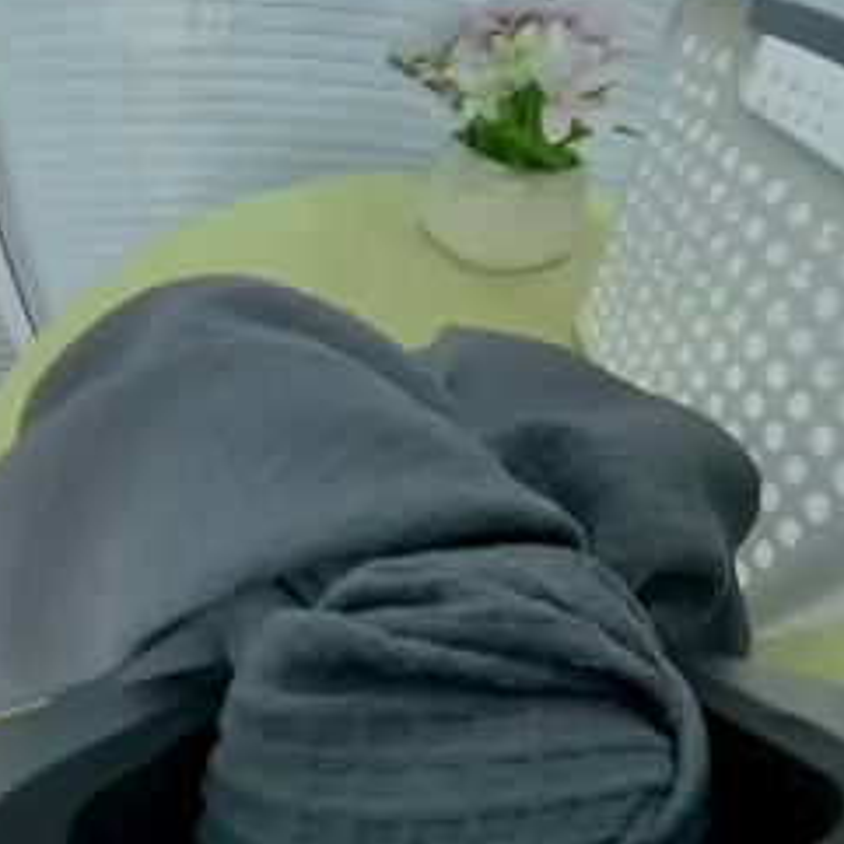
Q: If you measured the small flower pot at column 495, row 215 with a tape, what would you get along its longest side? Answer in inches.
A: Roughly 4.7 in at its longest.
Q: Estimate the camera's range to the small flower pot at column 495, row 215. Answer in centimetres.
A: Roughly 34.7 cm from the viewpoint.
